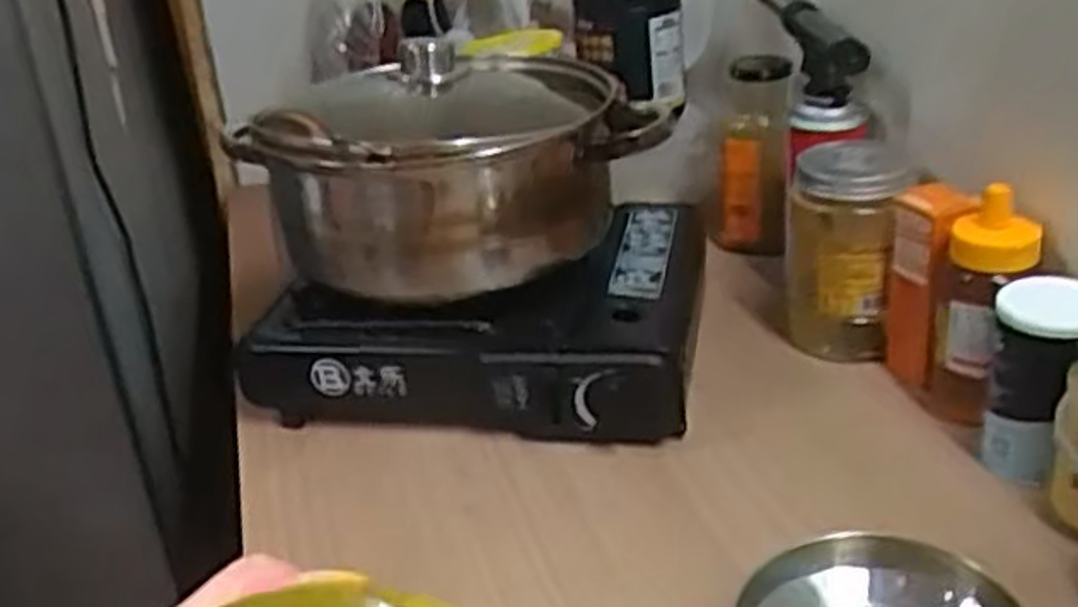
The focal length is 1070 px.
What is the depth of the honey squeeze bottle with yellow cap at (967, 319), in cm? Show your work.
Edges: (1012, 191), (930, 409)
True size ≈ 15.7 cm
Apparent size = √((1012 − 930)² + (409 − 191)²) = 233 px
Distance from the camera = focal length × true size / apparent size = 1070 × 15.7 / 233 = 72.1 cm
